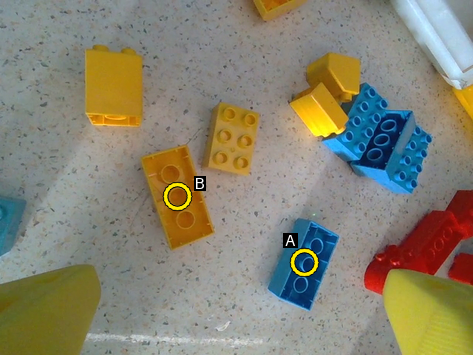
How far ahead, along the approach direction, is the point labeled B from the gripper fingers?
about 0.098 m
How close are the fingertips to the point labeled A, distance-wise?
about 0.152 m
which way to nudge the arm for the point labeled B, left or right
left
